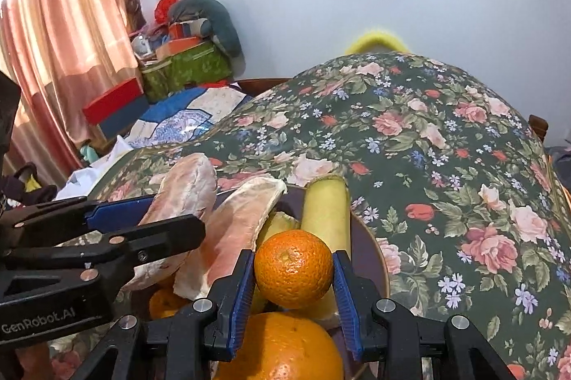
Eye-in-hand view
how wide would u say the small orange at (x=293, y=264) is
3 cm.
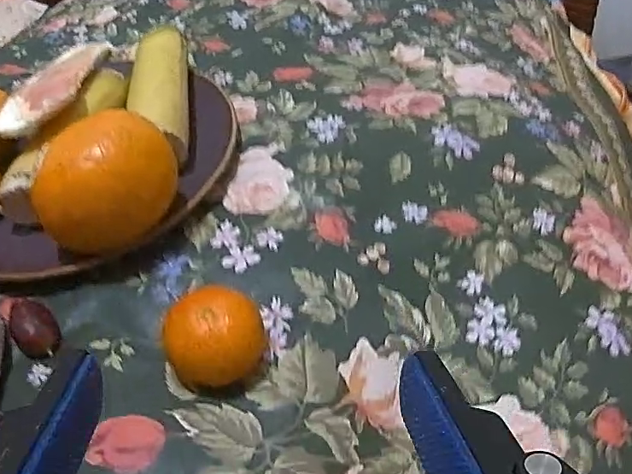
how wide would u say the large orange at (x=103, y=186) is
6 cm.
